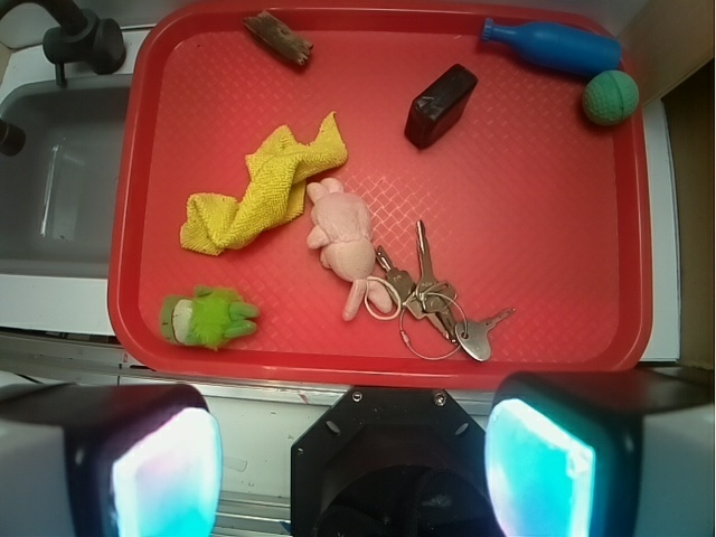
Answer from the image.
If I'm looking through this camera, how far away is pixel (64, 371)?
299 millimetres or so.
